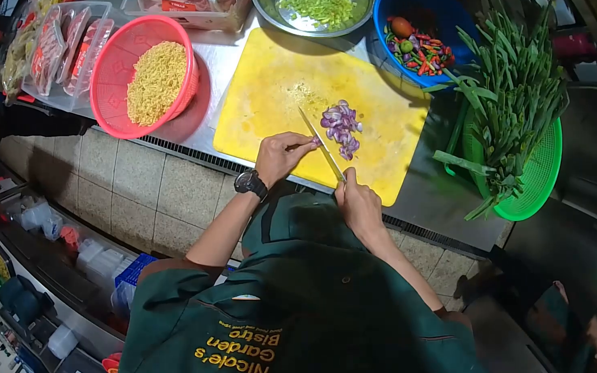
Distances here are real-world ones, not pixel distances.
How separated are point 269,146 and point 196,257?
241 millimetres

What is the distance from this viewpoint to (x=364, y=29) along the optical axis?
47.9cm

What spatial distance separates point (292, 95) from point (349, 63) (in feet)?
0.490

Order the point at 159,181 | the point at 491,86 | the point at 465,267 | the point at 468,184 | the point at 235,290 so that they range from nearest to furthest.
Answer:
the point at 235,290
the point at 491,86
the point at 468,184
the point at 159,181
the point at 465,267

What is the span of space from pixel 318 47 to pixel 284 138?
0.223m

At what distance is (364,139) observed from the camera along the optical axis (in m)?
0.530

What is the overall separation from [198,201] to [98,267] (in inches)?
30.28

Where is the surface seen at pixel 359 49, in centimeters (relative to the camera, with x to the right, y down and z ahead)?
(13.9, -31.3, 49.1)

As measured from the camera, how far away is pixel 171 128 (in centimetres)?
52.5

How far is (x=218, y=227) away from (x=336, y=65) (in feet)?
1.348

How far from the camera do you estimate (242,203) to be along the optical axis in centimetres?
44.3

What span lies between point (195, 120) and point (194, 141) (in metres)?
0.049

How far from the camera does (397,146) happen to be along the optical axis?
537 millimetres

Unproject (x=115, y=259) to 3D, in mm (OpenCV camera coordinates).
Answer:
(-1142, 437, 1184)

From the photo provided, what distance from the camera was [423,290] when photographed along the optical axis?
1.238 feet

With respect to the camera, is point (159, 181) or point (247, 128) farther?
point (159, 181)

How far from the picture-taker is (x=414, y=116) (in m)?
0.522

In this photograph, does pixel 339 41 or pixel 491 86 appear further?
pixel 339 41

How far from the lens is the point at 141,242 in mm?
1416

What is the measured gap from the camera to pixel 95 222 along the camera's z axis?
4.538ft

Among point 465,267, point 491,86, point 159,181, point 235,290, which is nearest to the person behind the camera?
point 235,290

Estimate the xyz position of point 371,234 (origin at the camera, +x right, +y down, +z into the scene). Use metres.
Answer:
(0.135, 0.087, 0.436)

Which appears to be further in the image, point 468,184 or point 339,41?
point 468,184
